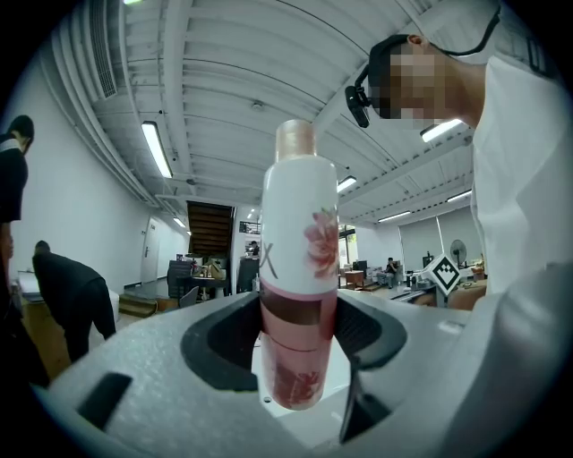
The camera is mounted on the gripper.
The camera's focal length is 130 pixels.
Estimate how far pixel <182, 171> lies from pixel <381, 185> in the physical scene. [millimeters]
It's about 4114 millimeters.

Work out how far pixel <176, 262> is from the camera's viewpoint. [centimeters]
About 248.3 centimeters.

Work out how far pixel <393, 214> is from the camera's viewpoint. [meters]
Roughly 4.156 meters from the viewpoint.

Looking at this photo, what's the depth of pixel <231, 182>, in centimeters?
Somewhere near 236.3 centimeters.

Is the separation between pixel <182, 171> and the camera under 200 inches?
yep

